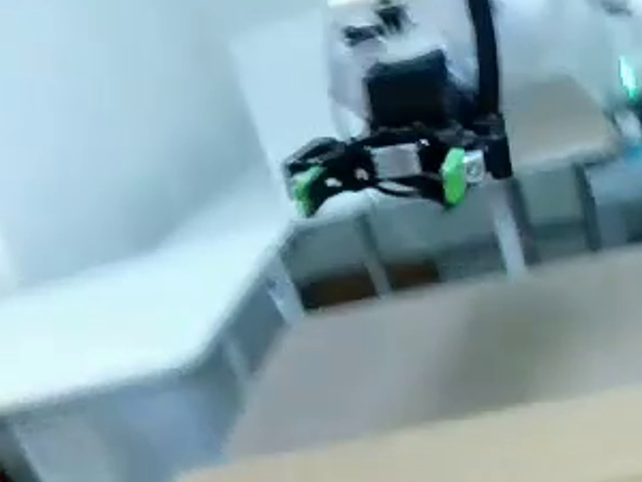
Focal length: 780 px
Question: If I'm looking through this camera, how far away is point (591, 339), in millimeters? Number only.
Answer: 680

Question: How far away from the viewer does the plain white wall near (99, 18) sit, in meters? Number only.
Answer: 2.409

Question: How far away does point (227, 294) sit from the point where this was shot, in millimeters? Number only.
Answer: 1151

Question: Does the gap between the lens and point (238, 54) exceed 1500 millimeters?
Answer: Yes

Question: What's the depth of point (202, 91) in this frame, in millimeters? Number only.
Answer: 3026

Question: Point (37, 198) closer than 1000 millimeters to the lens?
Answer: No

